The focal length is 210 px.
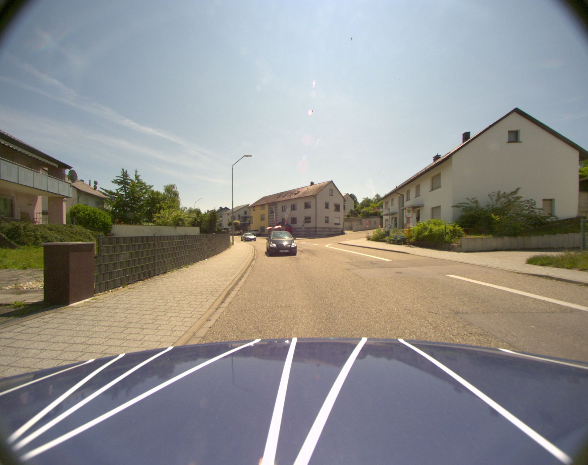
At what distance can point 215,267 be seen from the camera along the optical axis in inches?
348

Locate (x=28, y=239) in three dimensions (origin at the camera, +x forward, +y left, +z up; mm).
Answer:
(11572, 14964, -240)

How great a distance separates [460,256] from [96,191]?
50.3m

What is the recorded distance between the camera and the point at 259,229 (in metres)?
52.4

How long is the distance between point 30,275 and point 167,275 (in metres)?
4.05

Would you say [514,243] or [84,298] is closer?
[84,298]

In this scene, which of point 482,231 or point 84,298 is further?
point 482,231

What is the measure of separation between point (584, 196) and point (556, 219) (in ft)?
8.65

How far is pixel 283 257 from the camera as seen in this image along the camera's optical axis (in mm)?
13171

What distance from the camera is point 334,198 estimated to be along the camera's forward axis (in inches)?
1633

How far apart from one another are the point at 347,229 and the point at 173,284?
50.7 metres

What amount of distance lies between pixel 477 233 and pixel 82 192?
1770 inches

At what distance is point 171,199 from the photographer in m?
36.0

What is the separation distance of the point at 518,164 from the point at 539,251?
7039 millimetres

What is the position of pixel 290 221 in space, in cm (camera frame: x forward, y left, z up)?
(4351, 108, 272)

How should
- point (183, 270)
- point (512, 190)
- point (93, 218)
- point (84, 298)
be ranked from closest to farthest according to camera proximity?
point (84, 298)
point (183, 270)
point (512, 190)
point (93, 218)

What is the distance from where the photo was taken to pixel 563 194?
14.8 metres

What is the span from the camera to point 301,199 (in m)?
40.9

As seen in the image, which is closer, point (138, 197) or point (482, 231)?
point (482, 231)

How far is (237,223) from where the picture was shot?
62.4 meters

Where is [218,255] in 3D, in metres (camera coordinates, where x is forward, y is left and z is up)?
(13.08, 4.84, -1.32)

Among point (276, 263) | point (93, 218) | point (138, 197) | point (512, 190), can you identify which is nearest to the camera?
point (276, 263)

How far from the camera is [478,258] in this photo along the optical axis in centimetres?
977
